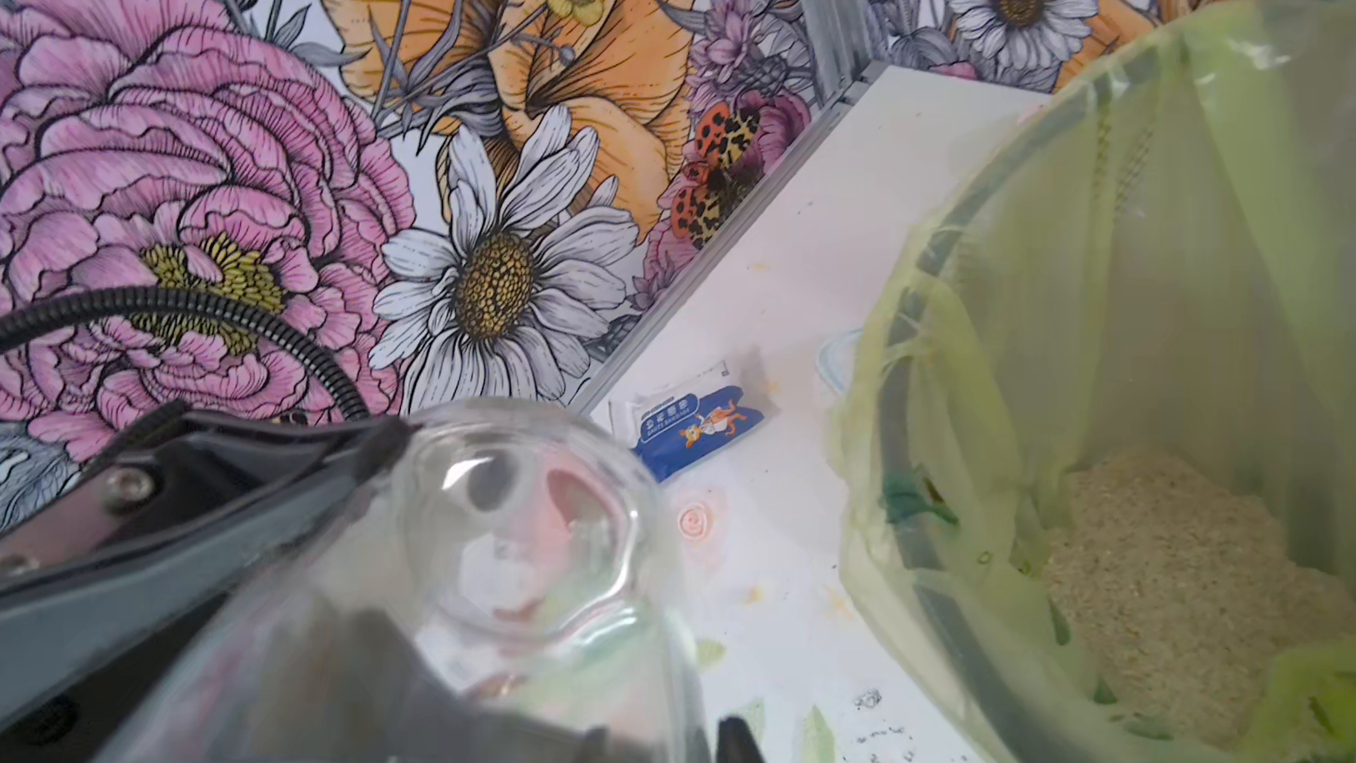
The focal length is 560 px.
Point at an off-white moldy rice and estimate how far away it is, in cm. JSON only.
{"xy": [1180, 591], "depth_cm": 27.8}
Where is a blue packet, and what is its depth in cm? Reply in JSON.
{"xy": [703, 417], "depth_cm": 47.5}
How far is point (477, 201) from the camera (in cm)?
47.9
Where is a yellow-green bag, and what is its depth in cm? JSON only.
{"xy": [1197, 278], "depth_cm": 19.5}
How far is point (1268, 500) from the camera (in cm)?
24.9
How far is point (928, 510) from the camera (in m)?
0.144
